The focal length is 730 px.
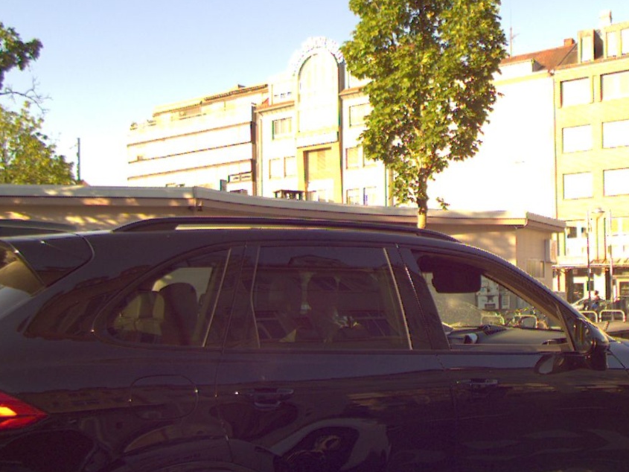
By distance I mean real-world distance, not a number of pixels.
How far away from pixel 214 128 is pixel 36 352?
6849 centimetres

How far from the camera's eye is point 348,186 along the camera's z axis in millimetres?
60501

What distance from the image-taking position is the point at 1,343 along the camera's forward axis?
94.9 inches

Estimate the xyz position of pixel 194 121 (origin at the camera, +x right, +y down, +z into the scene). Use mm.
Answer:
(-11314, -10397, 71329)

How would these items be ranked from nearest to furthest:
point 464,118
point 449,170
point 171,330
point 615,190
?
point 171,330, point 464,118, point 615,190, point 449,170

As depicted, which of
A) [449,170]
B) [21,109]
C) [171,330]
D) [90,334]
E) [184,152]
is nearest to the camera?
[90,334]

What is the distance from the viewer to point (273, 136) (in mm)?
65480

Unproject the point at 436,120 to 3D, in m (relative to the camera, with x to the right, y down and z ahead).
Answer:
(2.05, -1.85, 12.24)

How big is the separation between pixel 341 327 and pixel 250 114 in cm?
6598

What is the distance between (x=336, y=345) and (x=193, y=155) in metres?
69.3

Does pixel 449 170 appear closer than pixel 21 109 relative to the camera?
No

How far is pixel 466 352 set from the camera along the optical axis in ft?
10.5

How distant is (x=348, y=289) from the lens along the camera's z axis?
4714mm

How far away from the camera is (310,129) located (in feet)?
204

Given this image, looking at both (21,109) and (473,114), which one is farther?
(21,109)

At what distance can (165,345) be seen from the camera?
2.77 metres

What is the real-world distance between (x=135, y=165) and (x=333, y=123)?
24.8m

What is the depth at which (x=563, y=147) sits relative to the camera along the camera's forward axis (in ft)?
165

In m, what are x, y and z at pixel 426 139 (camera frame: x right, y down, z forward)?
(2.00, -1.64, 13.03)

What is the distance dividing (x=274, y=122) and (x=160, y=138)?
554 inches

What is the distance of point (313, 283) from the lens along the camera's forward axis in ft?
9.66

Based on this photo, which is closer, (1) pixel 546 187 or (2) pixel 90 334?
(2) pixel 90 334

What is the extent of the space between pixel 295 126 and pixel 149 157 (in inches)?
738
